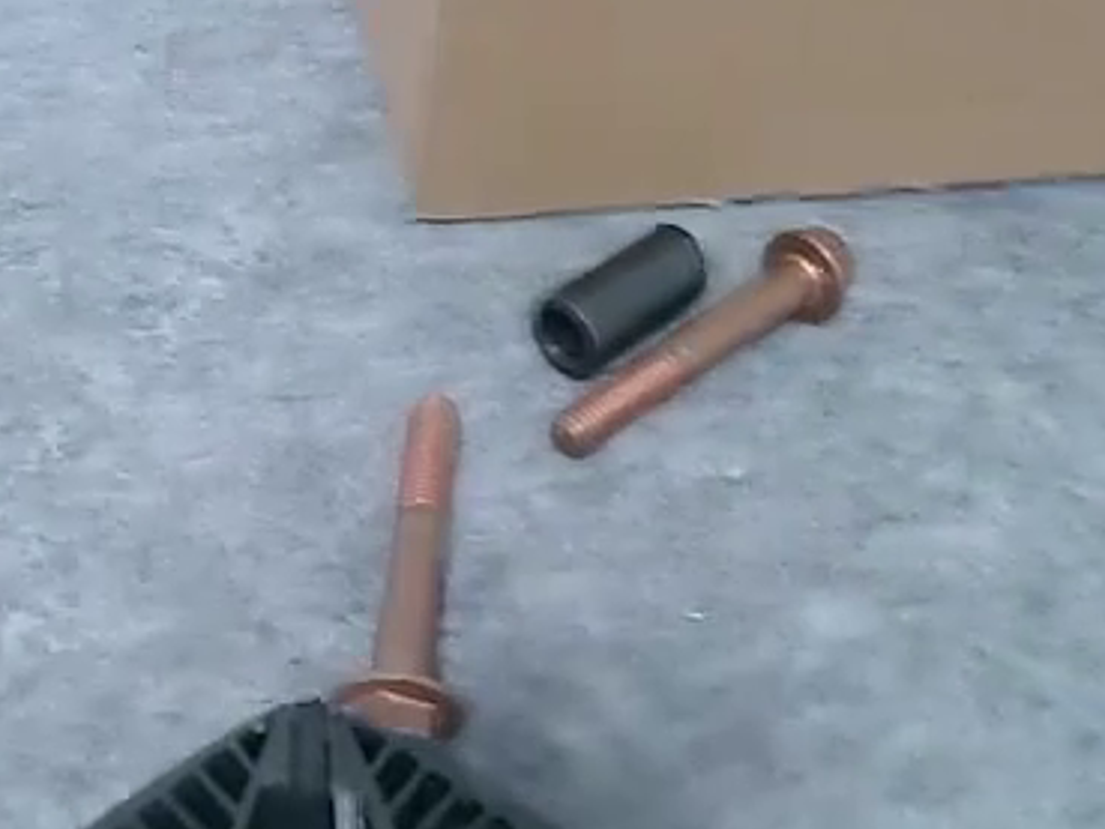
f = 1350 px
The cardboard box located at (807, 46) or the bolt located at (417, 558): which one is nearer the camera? the bolt
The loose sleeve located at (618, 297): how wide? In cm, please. 1.8 centimetres
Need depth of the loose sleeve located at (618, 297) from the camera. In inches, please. 10.2 inches
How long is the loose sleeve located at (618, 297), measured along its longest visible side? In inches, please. 1.5 inches
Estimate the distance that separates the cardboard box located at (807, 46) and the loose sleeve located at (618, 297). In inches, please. 2.5 inches
